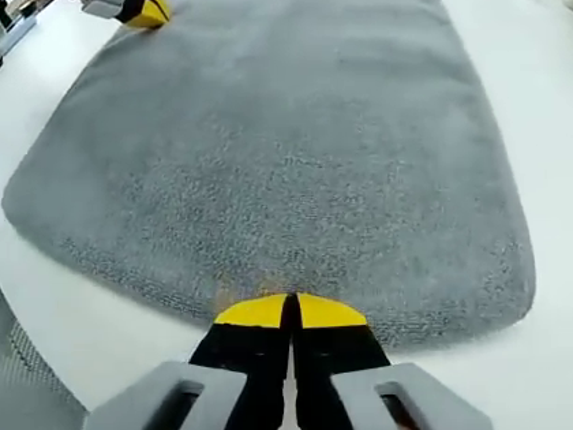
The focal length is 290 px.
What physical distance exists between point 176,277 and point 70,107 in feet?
0.654

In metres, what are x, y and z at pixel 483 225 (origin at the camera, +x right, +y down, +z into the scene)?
(0.107, 0.010, 0.132)

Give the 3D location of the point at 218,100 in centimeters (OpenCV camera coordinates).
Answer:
(-4.5, -7.5, 17.7)

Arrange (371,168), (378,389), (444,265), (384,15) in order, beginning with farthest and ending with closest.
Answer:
1. (384,15)
2. (371,168)
3. (444,265)
4. (378,389)

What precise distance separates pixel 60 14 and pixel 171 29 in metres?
0.382

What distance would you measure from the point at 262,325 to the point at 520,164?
0.180 m

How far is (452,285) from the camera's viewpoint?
124 mm

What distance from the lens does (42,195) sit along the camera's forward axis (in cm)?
16.5

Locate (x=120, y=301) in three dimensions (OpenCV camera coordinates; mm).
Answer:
(-90, 51, 136)

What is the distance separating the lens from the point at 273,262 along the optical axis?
5.40 inches

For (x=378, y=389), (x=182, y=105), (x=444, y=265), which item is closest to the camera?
(x=378, y=389)

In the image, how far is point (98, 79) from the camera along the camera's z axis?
20.5cm

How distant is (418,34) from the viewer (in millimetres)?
190

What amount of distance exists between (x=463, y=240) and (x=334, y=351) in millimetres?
98

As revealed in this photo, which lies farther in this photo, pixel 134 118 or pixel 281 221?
pixel 134 118

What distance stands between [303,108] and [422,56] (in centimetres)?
10.9

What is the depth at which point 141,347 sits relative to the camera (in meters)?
0.127

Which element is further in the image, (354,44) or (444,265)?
(354,44)

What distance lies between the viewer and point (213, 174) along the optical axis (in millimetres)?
158

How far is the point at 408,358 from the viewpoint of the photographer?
11.5cm

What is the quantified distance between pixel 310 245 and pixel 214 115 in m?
0.103

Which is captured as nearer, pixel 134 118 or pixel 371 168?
pixel 371 168

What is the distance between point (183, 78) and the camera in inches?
7.46
